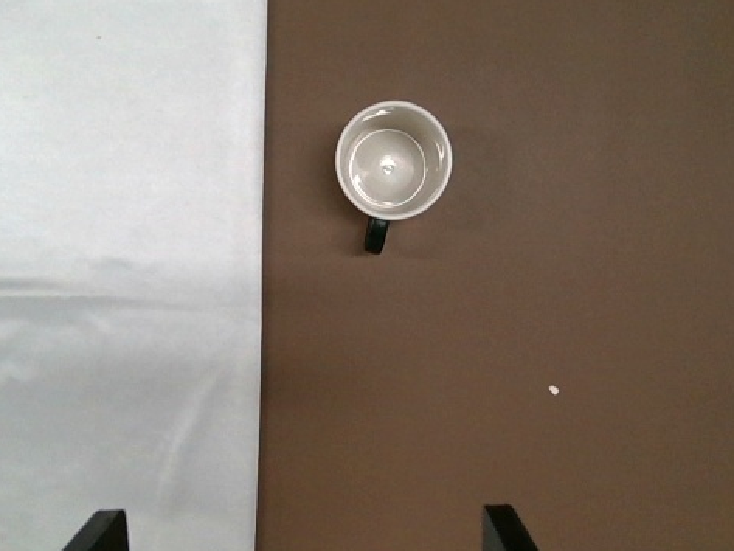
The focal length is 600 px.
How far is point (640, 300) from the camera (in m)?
0.580
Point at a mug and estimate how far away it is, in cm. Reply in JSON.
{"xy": [393, 148], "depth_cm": 56.2}
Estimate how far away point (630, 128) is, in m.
0.560
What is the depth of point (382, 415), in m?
0.603
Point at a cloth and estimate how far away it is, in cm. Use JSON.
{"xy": [55, 97], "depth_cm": 56.7}
